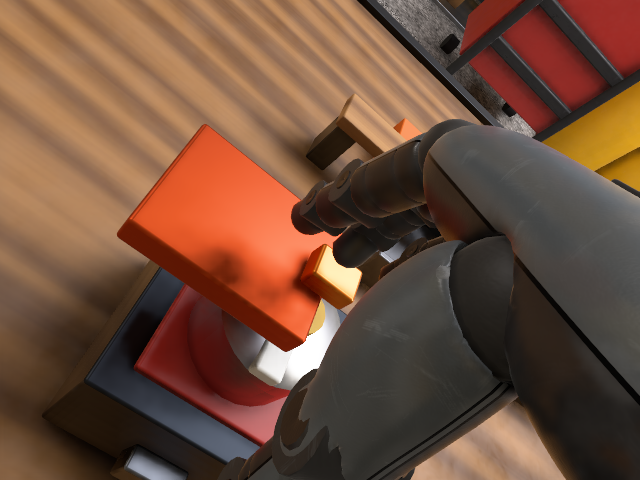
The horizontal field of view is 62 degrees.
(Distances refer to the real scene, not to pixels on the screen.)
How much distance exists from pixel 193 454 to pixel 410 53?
702 millimetres

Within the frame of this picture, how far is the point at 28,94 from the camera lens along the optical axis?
1.308 ft

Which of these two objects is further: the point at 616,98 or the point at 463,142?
the point at 616,98

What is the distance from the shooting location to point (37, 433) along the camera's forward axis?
0.309 meters

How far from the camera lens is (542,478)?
22.45 inches

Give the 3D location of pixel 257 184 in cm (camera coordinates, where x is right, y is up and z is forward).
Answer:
(-3.0, 2.6, 25.2)

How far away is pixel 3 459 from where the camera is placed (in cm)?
29.4

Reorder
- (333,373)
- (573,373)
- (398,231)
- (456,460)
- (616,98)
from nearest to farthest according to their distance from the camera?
(573,373), (333,373), (398,231), (456,460), (616,98)

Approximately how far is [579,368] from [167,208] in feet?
0.593

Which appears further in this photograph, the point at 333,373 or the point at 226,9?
the point at 226,9

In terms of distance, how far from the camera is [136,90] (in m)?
0.463

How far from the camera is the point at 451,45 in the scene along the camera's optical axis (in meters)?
2.958

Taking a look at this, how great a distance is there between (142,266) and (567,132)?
3.235 metres

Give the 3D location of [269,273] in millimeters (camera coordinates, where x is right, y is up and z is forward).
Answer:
(-22, -15, 233)

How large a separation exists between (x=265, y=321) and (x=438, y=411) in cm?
14.4

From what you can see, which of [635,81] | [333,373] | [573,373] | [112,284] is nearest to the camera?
[573,373]

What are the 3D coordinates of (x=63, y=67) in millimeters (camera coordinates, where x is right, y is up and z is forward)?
(-207, 139, 428)

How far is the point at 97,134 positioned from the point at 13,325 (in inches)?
6.53

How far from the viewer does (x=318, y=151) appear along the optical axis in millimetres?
550

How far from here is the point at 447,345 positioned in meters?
0.084

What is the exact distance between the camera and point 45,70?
416 mm

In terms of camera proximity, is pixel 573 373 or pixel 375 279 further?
pixel 375 279

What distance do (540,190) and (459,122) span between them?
0.168 feet
